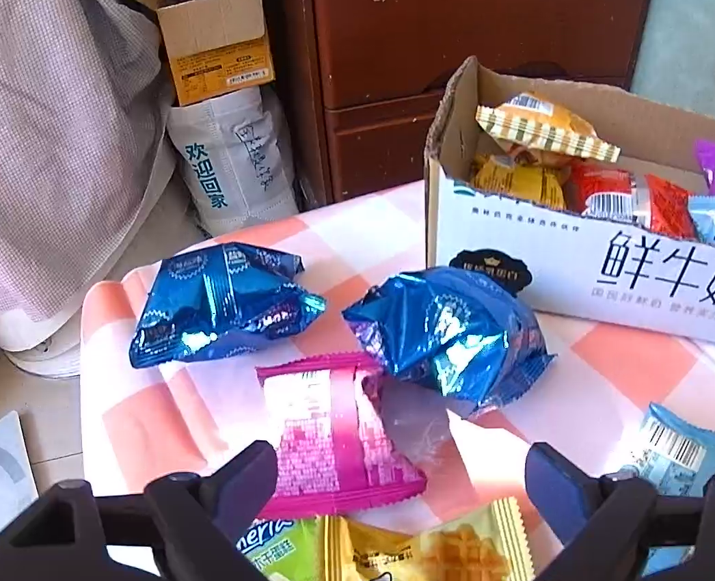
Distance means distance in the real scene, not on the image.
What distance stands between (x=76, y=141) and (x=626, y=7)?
2.191 feet

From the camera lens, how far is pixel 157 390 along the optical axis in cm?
24.5

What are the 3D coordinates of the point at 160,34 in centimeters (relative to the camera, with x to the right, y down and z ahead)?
(-24.0, -30.9, 52.5)

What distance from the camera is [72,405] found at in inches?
23.99

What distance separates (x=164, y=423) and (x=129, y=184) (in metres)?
0.41

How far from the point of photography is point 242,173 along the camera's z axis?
681 millimetres

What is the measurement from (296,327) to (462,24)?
1.376ft

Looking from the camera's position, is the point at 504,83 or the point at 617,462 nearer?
the point at 617,462

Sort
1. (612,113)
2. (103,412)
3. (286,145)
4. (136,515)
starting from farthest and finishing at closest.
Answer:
(286,145) → (612,113) → (103,412) → (136,515)

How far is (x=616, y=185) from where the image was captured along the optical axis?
26.7 cm

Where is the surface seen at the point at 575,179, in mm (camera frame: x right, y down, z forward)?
(137, -73, 298)

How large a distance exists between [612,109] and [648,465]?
0.28 meters

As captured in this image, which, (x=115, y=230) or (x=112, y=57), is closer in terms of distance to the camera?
(x=112, y=57)

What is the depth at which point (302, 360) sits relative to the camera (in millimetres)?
229

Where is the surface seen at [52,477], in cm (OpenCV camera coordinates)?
(-39.7, 22.8, 53.7)

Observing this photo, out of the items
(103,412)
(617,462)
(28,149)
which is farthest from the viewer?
(28,149)

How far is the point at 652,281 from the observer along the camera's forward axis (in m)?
0.22

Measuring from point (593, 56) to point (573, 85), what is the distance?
0.29 meters

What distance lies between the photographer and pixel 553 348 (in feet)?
0.81

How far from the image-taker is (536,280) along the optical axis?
0.809 ft

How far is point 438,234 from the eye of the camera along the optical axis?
247mm

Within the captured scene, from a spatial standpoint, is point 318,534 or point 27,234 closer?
point 318,534

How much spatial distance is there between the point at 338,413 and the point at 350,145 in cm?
43.0
